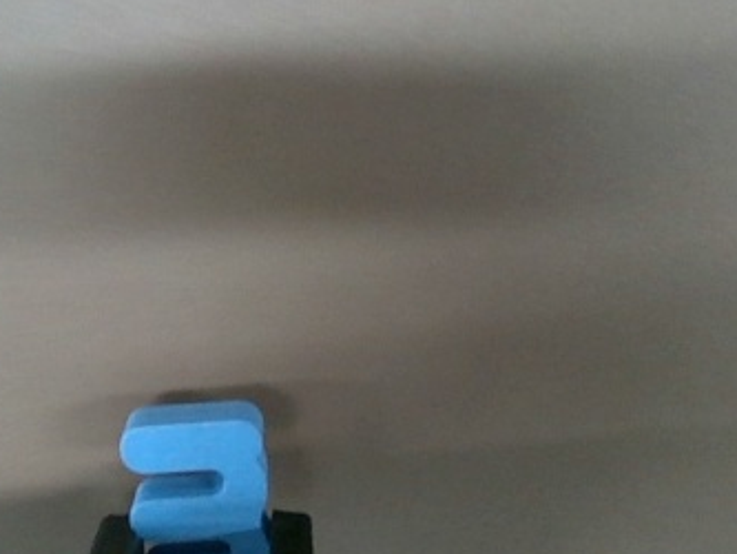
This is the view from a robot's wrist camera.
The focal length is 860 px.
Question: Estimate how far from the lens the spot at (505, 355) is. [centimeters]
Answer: 16.4cm

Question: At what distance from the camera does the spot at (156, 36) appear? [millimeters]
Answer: 138mm

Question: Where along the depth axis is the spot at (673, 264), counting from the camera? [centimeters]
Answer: 16.2cm

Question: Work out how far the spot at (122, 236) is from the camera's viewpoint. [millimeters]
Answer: 148mm

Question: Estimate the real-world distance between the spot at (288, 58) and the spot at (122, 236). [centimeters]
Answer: 4.3cm

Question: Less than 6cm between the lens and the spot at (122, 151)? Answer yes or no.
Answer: no

